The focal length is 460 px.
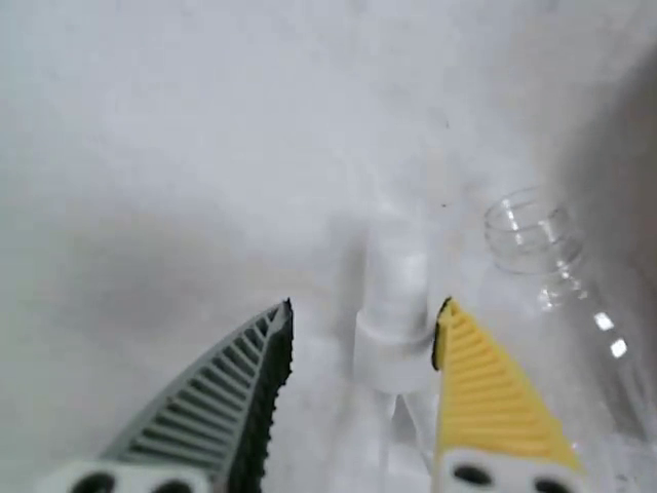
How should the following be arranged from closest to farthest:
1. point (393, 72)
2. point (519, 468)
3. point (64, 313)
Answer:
point (519, 468) < point (393, 72) < point (64, 313)

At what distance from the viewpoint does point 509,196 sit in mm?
128

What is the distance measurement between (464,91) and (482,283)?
5.6 cm

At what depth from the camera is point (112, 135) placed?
0.388ft

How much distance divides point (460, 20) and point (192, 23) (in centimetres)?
6.3

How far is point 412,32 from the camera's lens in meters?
0.111

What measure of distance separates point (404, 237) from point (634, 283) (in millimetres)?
72

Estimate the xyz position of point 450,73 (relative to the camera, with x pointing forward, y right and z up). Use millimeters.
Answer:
(114, 30, 43)

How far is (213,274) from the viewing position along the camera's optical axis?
13.5 cm

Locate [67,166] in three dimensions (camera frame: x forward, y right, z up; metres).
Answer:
(0.121, -0.068, 0.021)

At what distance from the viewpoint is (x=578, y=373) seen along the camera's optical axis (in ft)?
0.501

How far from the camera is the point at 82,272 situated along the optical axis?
133 mm

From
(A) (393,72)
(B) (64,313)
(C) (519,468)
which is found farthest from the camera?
(B) (64,313)

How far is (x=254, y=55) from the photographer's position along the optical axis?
11.2 centimetres

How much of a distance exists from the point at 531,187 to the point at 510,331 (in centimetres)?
4.7

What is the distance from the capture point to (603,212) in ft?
0.427

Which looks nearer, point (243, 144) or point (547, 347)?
point (243, 144)

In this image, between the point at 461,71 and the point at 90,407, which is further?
the point at 90,407

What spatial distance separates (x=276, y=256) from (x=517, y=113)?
0.245 feet

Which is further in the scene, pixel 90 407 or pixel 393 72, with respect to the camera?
pixel 90 407

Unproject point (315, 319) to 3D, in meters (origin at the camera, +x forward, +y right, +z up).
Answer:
(0.142, -0.004, -0.022)

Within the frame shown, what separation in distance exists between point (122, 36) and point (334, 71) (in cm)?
5.0

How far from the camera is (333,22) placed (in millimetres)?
109
